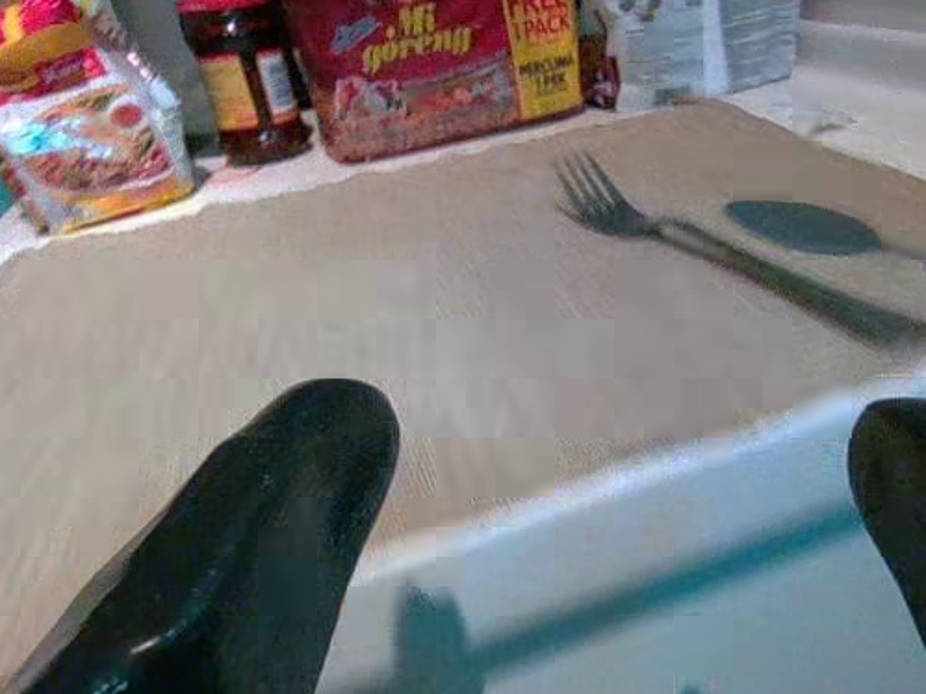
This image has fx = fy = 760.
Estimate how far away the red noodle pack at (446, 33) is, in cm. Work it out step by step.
True size ≈ 17.8 cm
Edge pixels: (300, 64), (576, 6)
Size in the image = √((576 − 300)² + (64 − 6)²) = 282 px
Distance from the camera = focal length × true size ÷ size in the image = 760 × 17.8 ÷ 282 = 48.0 cm
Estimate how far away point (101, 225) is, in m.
0.44
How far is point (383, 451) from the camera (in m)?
0.10
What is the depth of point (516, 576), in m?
0.19
